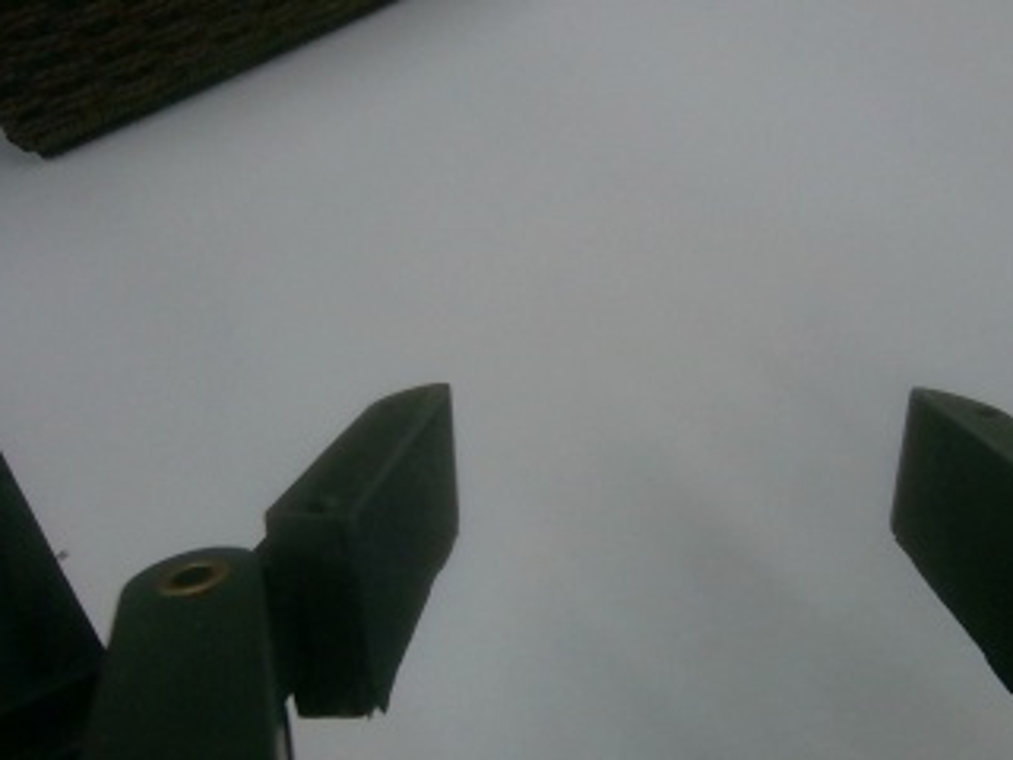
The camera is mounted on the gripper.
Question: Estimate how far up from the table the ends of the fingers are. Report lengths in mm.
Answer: The drop is 97 mm.

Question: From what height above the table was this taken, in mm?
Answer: The camera is at 193 mm.

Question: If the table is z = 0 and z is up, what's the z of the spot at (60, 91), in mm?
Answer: Its height is 24 mm.

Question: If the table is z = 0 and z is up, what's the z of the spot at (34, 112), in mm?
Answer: Its height is 20 mm.

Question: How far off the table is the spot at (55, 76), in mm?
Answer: It's 31 mm up.

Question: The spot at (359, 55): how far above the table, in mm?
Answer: It's 0 mm up.

